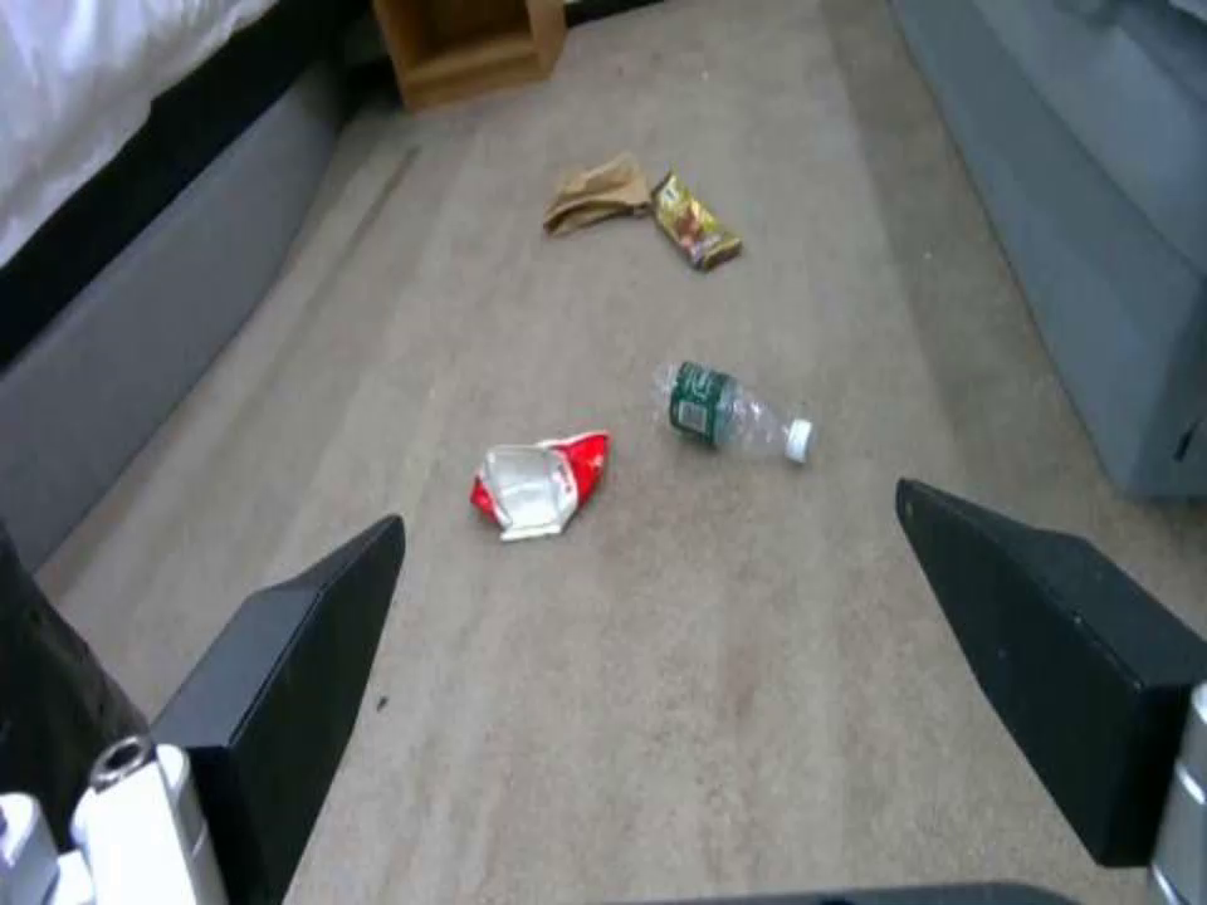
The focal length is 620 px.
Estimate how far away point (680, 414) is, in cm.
67.3
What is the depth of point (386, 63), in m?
1.957
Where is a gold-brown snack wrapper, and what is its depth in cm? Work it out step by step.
Location: (680, 215)
Opposite edges: (674, 242), (707, 208)
Size in the image = √((707 - 674)² + (242 - 208)²) = 47 px
Real size ≈ 7.2 cm
Distance = focal length · real size / size in the image = 620 · 7.2 / 47 = 95.0 cm
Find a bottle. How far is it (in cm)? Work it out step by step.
Location: (710, 406)
Opposite edges: (655, 381), (806, 449)
Size in the image = √((806 - 655)² + (449 - 381)²) = 166 px
Real size ≈ 17.8 cm
Distance = focal length · real size / size in the image = 620 · 17.8 / 166 = 66.5 cm
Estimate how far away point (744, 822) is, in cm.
46.2
